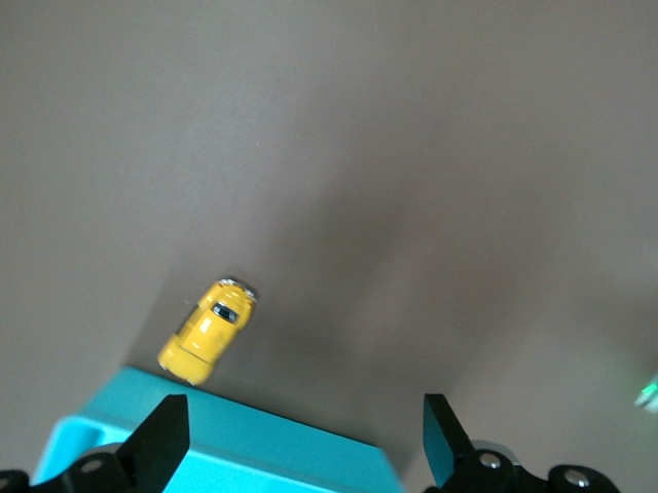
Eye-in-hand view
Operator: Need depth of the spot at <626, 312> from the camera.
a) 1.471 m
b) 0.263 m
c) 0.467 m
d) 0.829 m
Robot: c
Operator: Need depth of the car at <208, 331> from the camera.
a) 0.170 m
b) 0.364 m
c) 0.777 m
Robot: b
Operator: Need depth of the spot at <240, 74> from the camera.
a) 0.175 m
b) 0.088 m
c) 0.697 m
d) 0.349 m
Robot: d
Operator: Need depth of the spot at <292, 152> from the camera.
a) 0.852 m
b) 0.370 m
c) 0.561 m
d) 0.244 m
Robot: b
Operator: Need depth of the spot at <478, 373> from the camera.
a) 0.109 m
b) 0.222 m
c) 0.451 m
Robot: c
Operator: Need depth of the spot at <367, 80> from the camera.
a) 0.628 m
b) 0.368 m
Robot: b
